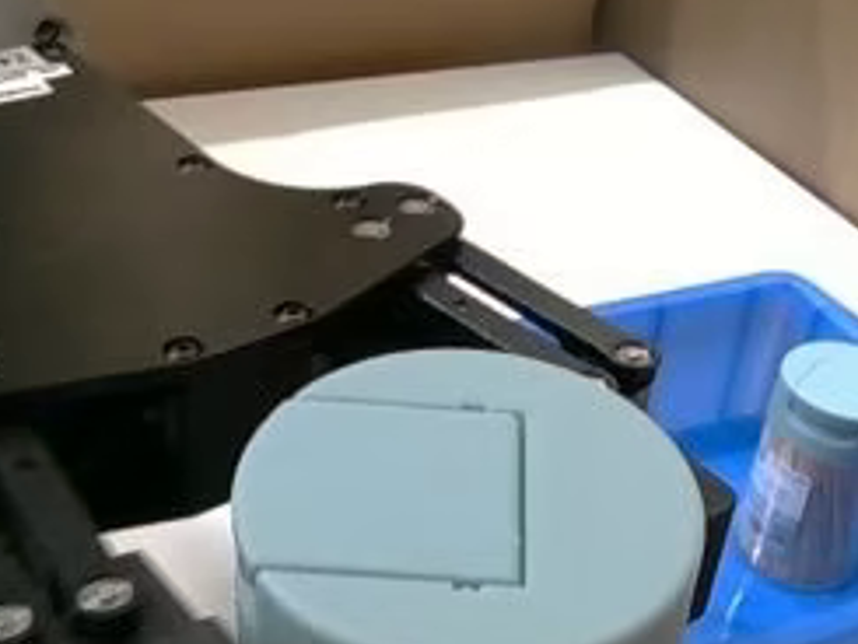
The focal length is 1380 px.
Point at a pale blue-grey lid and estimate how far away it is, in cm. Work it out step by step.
Pixel: (467, 530)
Opposite edges: (239, 579), (691, 579)
Size in the image = 691 - 239 = 452 px
Real size ≈ 4.2 cm
Distance from the camera = focal length · real size / size in the image = 1380 · 4.2 / 452 = 12.8 cm
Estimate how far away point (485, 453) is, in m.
0.137
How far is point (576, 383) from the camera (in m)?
0.143
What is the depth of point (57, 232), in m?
0.187
